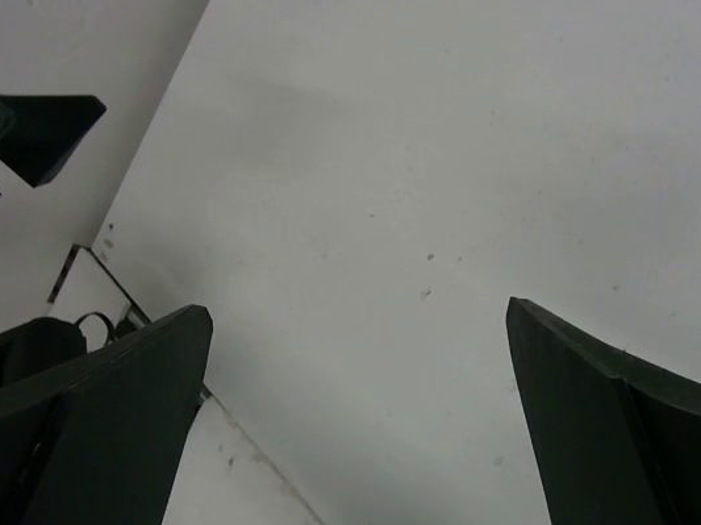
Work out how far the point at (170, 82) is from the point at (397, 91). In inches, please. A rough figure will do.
Approx. 19 inches.
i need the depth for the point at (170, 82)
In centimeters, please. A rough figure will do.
Approx. 78 centimeters.
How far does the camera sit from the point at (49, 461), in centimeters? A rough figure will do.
Approx. 8 centimeters.
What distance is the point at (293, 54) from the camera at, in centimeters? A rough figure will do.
Approx. 55 centimeters.
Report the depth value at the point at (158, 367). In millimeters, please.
Approx. 119 millimeters.
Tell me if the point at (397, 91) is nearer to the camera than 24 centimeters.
No.
